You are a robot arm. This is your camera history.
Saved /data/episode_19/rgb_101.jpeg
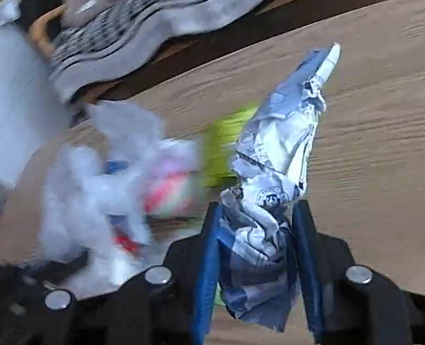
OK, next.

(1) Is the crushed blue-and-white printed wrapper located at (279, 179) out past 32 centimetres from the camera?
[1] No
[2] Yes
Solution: 1
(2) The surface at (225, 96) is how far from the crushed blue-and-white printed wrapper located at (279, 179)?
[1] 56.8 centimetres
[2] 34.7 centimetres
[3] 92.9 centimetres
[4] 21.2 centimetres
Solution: 2
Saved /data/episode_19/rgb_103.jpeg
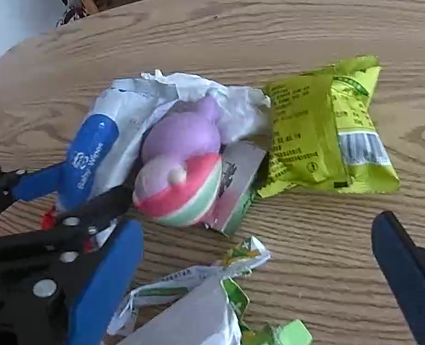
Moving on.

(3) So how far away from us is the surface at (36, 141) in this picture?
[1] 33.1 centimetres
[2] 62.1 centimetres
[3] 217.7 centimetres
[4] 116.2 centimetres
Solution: 1
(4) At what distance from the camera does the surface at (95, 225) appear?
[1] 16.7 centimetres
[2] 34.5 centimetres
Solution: 1
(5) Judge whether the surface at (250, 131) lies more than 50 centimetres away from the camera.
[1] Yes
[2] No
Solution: 2
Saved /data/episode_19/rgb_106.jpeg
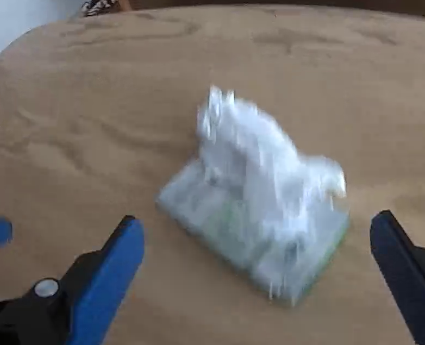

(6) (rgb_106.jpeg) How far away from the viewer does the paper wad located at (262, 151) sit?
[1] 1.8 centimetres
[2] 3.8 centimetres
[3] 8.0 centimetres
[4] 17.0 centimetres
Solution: 4
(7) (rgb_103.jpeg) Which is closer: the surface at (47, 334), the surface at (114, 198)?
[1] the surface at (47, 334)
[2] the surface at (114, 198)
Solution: 1
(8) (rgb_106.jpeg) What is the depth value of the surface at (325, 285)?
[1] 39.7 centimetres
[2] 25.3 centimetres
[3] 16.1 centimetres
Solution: 3
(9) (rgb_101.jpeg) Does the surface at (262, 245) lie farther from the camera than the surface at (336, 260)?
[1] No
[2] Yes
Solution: 2
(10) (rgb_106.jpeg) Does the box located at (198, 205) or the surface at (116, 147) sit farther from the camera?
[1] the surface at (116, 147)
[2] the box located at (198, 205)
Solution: 1
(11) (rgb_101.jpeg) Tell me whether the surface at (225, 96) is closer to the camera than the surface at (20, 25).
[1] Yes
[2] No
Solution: 1
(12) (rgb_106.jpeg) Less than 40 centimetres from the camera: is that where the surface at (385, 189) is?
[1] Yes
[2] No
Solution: 1
